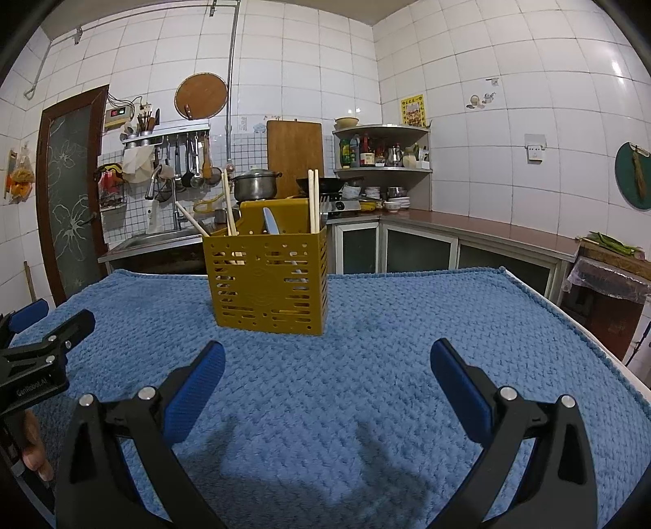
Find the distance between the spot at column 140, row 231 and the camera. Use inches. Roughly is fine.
51 in

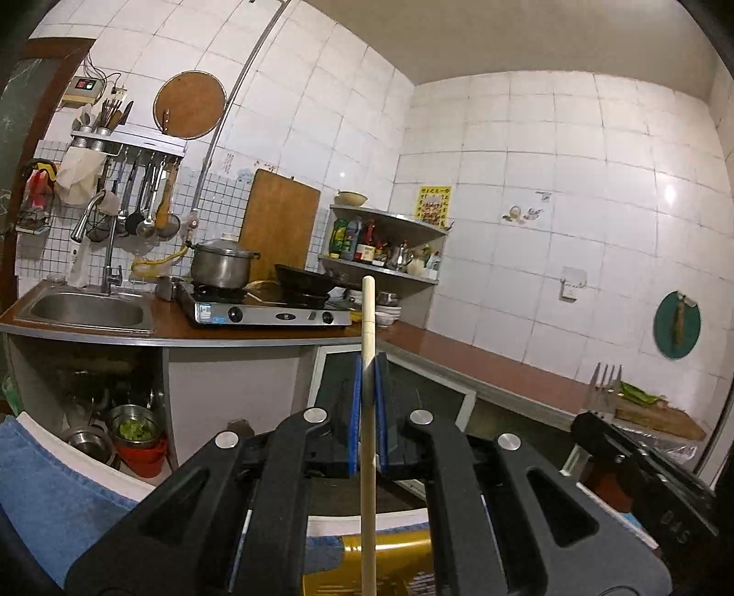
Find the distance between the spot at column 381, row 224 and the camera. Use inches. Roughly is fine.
67 in

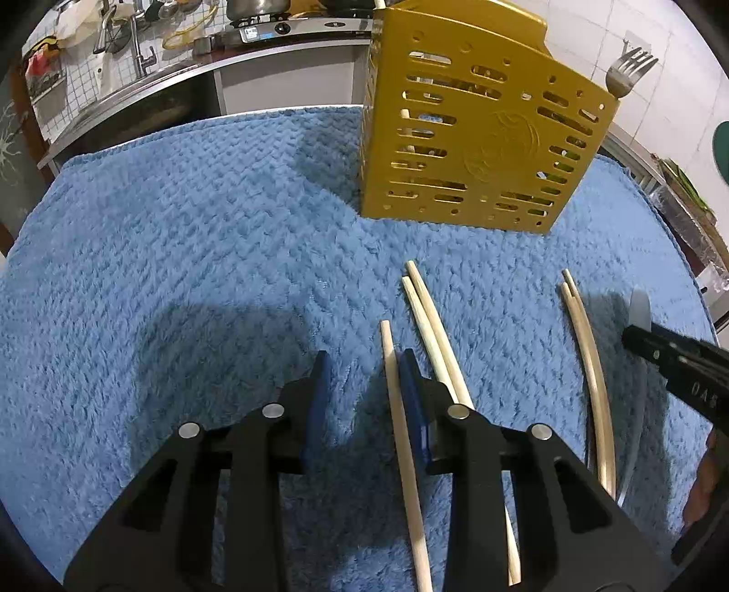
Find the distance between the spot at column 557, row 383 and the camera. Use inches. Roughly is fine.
5 in

